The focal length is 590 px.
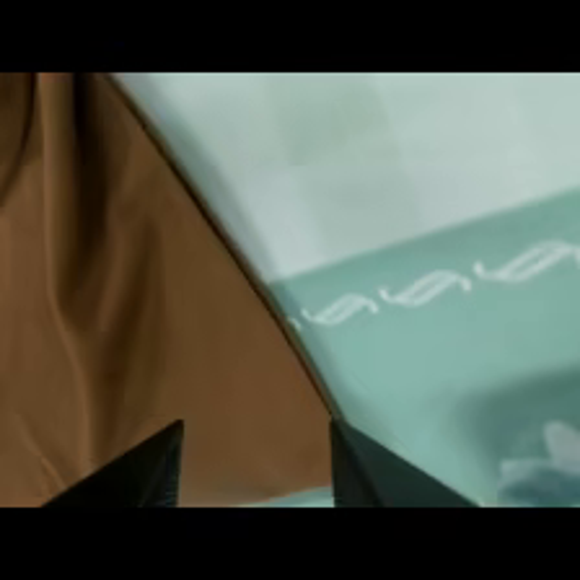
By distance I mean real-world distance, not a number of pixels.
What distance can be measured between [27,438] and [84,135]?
0.674 ft

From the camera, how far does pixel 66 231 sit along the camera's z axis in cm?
28.6

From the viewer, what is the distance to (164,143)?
257 millimetres

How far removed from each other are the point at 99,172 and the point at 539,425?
0.215 metres

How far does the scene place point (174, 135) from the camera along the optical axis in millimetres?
253

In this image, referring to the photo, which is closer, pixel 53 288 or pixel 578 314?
pixel 578 314

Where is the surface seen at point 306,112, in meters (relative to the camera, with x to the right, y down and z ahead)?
(0.020, -0.077, 0.217)

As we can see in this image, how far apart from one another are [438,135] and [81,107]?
6.44 inches

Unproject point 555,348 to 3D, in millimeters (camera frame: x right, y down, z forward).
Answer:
(100, 9, 196)

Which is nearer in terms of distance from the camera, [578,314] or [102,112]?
[578,314]

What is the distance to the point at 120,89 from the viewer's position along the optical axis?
0.853 feet

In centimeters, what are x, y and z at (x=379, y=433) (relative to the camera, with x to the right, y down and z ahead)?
(5.3, 4.6, 24.7)

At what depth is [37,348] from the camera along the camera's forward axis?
34.6cm

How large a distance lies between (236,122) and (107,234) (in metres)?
0.092

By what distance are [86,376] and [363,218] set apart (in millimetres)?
177

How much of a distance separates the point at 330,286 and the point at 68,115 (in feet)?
0.470

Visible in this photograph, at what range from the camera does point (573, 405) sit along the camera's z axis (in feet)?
0.652

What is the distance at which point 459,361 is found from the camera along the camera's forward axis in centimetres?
21.6

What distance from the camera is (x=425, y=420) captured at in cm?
23.2

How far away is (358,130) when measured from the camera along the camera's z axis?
20.8 cm

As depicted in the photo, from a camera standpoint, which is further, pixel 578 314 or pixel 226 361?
pixel 226 361
